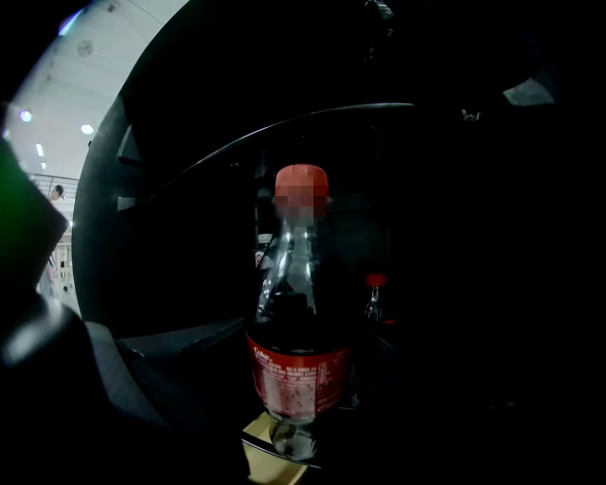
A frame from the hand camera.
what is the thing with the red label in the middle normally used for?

it's normally used for holding a drink.

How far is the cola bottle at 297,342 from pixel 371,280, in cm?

18.4

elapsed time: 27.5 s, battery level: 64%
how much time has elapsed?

27.5 seconds have elapsed.

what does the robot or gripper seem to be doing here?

picking up or placing a bottle

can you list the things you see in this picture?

there's a big bottle with a red cap and label, a smaller-looking red-capped bottle behind it, dark surfaces around them, something yellowish at the bottom, and a bright ceiling with lights at the upper left.

